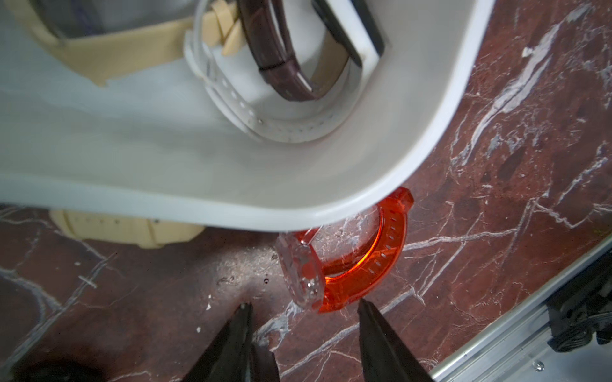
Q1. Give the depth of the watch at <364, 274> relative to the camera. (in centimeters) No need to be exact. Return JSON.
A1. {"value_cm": 13}

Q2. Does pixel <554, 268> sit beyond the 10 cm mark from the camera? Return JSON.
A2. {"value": true}

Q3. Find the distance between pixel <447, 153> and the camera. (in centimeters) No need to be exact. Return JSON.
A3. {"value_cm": 14}

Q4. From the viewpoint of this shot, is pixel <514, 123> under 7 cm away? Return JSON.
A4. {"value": false}

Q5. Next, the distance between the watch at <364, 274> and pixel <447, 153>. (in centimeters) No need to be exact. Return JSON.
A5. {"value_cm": 9}

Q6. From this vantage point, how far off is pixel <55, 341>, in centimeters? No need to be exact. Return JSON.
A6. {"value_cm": 11}

